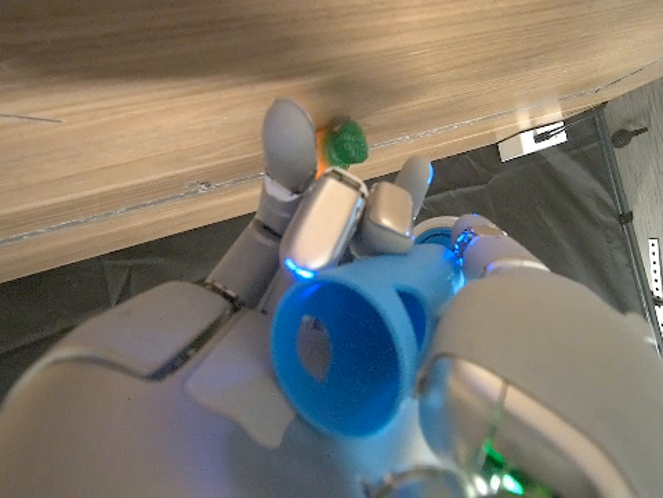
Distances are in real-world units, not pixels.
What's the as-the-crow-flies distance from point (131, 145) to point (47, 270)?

44.9 cm

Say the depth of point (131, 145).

17.2 cm

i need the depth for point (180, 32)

10.2 cm

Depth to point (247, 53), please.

12.4 cm

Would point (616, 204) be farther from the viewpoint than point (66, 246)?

yep

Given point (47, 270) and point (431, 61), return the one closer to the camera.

point (431, 61)

